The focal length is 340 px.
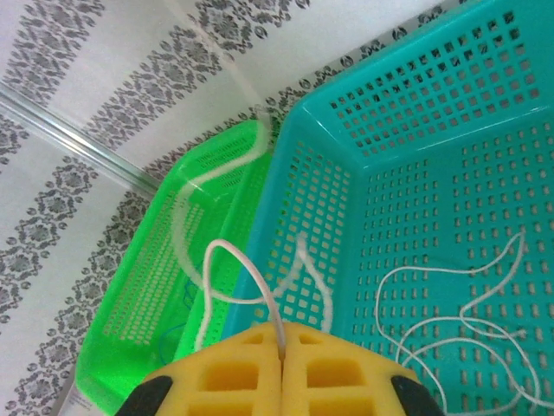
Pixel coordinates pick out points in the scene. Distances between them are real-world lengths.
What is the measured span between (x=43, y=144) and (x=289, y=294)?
0.60m

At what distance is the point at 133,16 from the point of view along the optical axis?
0.39 meters

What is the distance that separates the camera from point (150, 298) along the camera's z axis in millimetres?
532

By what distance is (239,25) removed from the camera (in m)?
0.36

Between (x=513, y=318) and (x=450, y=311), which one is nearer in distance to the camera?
(x=513, y=318)

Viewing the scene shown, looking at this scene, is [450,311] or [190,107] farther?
[190,107]

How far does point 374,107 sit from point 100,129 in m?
0.52

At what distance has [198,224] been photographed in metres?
0.60

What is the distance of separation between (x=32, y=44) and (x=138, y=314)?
419 millimetres

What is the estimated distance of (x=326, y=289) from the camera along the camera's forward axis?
319 mm

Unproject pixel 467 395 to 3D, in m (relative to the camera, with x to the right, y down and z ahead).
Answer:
(0.125, 0.120, 0.221)

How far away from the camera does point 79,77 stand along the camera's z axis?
1.692ft

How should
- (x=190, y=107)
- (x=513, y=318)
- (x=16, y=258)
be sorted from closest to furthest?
1. (x=513, y=318)
2. (x=190, y=107)
3. (x=16, y=258)

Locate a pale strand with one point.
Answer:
(232,245)

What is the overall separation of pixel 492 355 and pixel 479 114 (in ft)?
0.68

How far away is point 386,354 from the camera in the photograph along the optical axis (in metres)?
0.27

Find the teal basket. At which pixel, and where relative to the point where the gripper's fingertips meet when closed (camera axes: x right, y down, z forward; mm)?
(415, 78), offset (125, -156, 213)

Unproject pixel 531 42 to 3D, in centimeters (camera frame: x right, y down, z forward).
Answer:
(19.0, -12.7, 25.2)

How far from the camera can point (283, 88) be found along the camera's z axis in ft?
1.38
